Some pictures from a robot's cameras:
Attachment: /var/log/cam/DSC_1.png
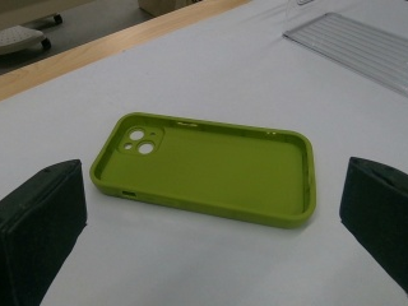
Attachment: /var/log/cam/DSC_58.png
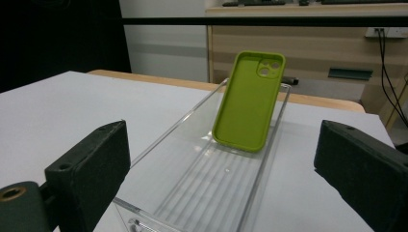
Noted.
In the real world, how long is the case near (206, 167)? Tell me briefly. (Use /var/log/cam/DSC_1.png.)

6.1in.

